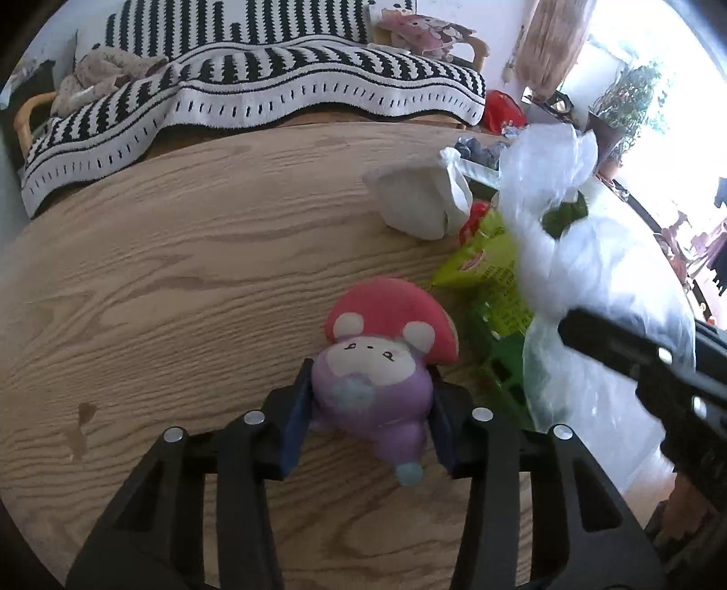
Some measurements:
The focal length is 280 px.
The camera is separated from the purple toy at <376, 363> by 92 mm.
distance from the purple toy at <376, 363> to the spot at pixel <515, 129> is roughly 2458 mm
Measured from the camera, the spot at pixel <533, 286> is 86 mm away.
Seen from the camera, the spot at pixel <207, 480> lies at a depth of 91 mm.
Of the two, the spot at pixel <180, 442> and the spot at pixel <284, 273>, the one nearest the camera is the spot at pixel <180, 442>.
